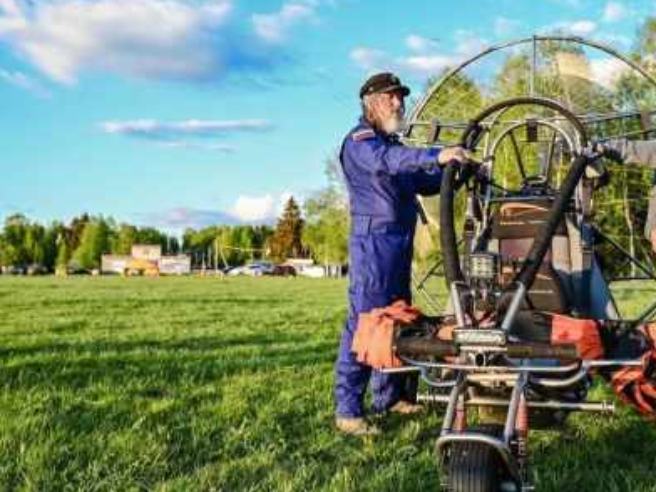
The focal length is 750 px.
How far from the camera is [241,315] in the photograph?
644 inches

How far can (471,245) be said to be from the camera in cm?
474

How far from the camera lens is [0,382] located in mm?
7100

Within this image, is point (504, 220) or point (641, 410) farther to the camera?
point (504, 220)

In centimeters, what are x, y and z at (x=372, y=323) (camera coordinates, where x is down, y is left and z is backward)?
(38, -22, -369)

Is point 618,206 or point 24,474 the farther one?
point 618,206

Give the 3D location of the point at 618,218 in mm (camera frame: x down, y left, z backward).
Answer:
(-1307, -13738, -34714)

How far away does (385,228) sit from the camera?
17.4ft

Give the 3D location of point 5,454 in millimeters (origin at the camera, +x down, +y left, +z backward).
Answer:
(1213, 1866, -4579)

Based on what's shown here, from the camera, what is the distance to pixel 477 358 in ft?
10.9

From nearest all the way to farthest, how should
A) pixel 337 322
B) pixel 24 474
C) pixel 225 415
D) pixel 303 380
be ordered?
pixel 24 474 < pixel 225 415 < pixel 303 380 < pixel 337 322

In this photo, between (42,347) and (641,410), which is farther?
(42,347)

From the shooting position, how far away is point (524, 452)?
10.3 feet

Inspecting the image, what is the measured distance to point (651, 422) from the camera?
528 centimetres

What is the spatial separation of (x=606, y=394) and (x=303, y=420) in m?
2.78

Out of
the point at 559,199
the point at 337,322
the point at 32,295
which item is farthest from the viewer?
the point at 32,295

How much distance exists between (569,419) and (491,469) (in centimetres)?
252

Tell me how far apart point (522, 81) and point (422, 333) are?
8.82 m

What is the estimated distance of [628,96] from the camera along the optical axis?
23.2 ft

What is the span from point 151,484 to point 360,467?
3.70ft

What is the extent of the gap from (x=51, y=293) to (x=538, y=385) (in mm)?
25841

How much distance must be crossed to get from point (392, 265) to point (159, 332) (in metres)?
7.42

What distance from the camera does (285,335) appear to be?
11700 mm
